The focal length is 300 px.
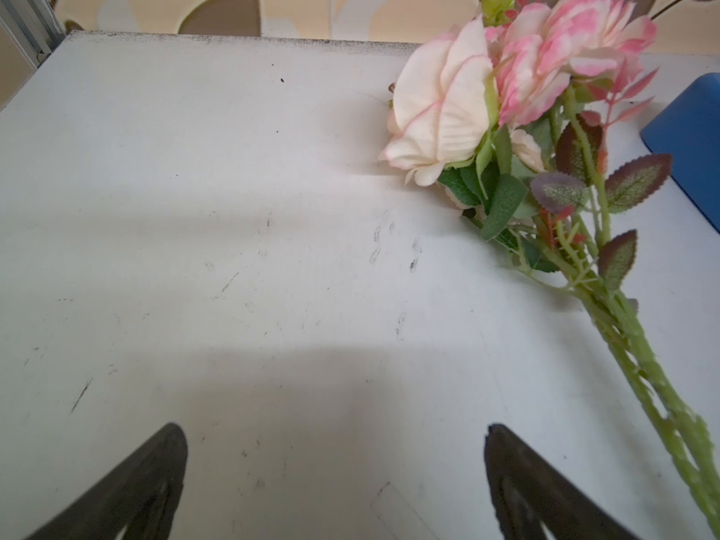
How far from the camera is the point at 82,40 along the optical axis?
29.3 centimetres

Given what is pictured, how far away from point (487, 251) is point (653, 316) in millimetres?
96

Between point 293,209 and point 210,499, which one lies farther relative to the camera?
point 293,209

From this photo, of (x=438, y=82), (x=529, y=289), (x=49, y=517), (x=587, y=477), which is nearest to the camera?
(x=49, y=517)

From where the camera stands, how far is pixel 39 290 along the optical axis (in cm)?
15.8

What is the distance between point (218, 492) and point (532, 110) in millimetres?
227

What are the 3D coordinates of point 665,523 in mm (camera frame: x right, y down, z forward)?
(129, 100, 139)

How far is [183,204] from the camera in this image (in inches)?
7.98

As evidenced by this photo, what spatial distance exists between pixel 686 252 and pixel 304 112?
0.971 ft

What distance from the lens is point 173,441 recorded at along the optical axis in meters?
0.084

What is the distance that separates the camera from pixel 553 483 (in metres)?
0.073

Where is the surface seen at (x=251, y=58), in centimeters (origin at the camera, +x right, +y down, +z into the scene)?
(-11.4, -20.7, 30.7)

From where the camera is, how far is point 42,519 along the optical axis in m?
0.112

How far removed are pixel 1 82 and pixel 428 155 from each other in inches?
16.67

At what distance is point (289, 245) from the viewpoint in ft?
0.634

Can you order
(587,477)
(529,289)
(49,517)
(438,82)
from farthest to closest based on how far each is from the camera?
(529,289) → (438,82) → (587,477) → (49,517)

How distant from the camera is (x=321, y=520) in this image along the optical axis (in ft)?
0.408

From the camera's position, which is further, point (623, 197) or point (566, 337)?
point (566, 337)

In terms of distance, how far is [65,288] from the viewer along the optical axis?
161 millimetres

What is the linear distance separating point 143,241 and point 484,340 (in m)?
0.215

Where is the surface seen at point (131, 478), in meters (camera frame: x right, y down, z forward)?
(-0.054, 0.046, 0.067)

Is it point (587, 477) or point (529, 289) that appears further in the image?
point (529, 289)

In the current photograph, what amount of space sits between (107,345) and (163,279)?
43mm
